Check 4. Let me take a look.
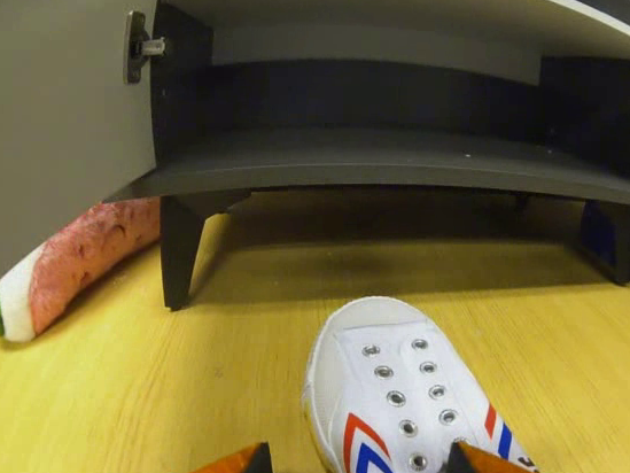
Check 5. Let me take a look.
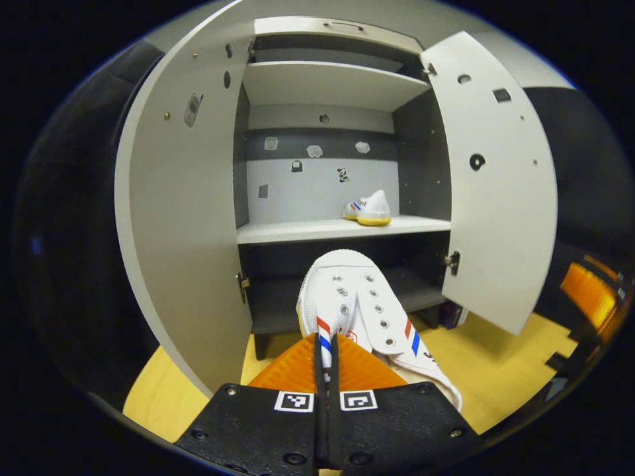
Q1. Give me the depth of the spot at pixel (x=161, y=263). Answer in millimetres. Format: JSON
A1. {"answer_mm": 120}

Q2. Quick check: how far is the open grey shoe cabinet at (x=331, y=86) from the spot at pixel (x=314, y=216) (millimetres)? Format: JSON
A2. {"answer_mm": 444}

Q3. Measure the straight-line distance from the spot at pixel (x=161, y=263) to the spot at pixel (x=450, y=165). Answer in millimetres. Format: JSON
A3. {"answer_mm": 532}

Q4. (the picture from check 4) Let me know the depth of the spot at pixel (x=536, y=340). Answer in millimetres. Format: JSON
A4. {"answer_mm": 225}

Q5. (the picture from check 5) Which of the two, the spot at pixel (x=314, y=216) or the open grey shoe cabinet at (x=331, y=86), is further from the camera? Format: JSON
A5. {"answer": "spot at pixel (x=314, y=216)"}

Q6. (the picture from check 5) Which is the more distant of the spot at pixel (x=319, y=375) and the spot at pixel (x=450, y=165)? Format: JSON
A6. {"answer": "spot at pixel (x=450, y=165)"}

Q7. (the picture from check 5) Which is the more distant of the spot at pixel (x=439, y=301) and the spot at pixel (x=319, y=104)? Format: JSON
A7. {"answer": "spot at pixel (x=319, y=104)"}

